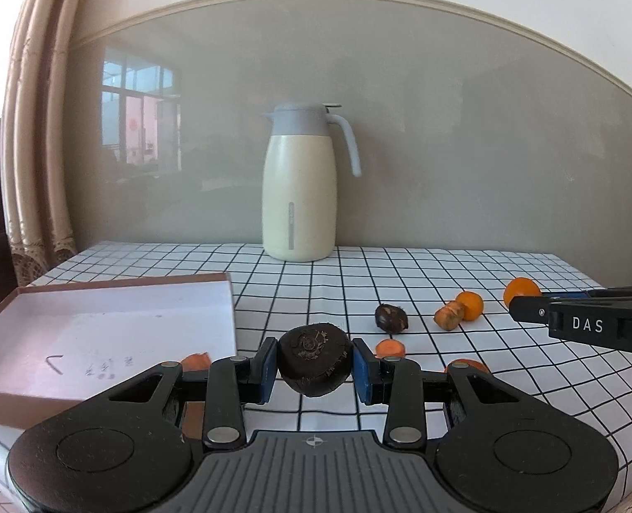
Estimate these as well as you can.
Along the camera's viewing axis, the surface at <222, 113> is 56.2 cm out.
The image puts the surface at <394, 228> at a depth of 63.0 cm.
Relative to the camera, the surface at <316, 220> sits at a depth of 51.8 cm.
